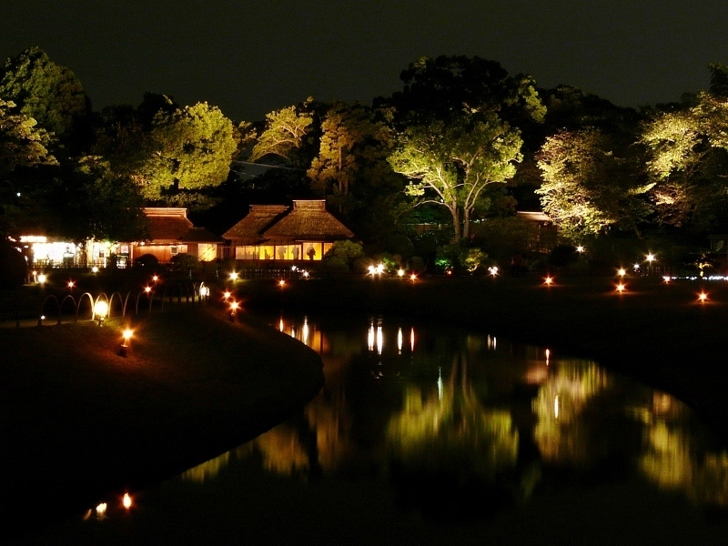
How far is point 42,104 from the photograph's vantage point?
222ft

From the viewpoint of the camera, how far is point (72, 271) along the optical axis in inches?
2096

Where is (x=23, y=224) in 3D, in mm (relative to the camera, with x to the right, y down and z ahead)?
(-17904, -2558, 49812)

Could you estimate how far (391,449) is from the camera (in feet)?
55.8

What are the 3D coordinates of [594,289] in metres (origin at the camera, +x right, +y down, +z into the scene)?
(10.66, 0.78, 43.81)

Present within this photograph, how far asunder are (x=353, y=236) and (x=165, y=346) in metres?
49.5

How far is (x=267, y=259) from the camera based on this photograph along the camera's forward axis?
72875 millimetres

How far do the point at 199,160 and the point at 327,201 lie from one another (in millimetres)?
11362

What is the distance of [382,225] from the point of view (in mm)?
70625

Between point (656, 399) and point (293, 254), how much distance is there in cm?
5390

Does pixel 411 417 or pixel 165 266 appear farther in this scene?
pixel 165 266

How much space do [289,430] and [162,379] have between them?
8.41 ft

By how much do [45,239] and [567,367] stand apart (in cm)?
4000

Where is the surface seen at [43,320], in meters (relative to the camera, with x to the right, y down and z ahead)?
(-7.04, 1.05, 20.80)

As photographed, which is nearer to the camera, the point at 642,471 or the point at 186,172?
the point at 642,471

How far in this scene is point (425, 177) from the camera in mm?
66312

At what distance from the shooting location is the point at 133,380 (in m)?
16.4

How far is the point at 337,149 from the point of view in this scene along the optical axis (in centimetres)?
7119

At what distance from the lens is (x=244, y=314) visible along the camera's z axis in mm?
36969

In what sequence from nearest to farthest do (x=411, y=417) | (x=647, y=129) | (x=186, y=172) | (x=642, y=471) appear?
1. (x=642, y=471)
2. (x=411, y=417)
3. (x=647, y=129)
4. (x=186, y=172)

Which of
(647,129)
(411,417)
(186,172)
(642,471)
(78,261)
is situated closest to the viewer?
(642,471)

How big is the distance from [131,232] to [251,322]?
2590 centimetres

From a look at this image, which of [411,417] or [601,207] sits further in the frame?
[601,207]
